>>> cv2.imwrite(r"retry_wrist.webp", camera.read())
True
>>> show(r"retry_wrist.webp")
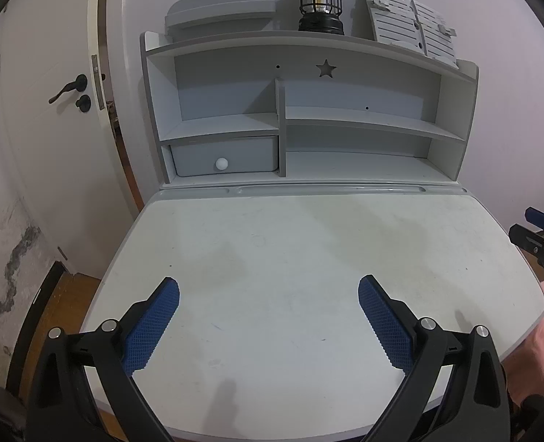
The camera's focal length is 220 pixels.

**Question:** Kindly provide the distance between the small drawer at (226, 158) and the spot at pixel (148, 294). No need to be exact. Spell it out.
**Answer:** three hundred three millimetres

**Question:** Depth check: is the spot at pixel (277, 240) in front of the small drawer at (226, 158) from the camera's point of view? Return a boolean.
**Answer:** true

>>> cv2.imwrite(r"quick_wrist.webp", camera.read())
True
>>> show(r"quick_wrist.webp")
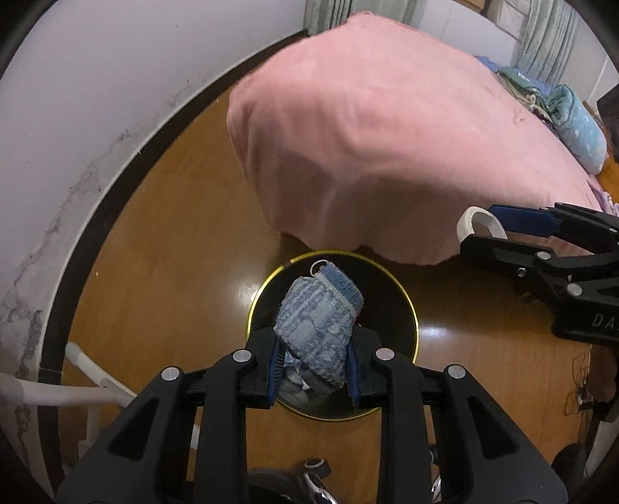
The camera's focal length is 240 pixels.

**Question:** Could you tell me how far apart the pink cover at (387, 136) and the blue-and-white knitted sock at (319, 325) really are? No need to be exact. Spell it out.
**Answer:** two hundred fifty-two millimetres

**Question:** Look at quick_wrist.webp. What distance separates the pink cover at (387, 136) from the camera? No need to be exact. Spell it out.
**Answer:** two hundred fifty-one millimetres

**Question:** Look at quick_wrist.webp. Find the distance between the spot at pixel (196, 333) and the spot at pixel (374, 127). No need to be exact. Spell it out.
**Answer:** five hundred forty millimetres

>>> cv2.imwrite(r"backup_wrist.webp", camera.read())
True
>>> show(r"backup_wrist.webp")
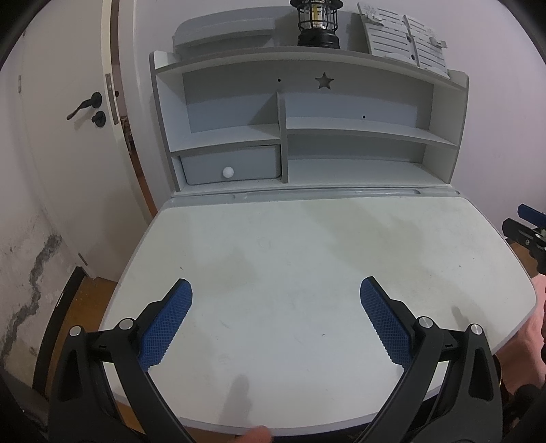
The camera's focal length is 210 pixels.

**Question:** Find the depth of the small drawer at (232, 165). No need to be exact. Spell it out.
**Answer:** four hundred forty millimetres

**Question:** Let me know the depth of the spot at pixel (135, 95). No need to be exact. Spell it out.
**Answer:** four hundred thirty-five millimetres

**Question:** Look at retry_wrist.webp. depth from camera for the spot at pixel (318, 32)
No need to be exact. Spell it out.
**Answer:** two hundred ninety-five millimetres

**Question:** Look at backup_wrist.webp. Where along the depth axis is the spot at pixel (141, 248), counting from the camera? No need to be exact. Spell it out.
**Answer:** three hundred eleven millimetres

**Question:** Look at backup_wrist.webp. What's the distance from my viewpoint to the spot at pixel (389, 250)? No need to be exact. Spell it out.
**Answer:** two hundred eighty-four millimetres

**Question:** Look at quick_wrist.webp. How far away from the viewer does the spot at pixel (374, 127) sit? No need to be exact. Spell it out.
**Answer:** two hundred fifty-four millimetres

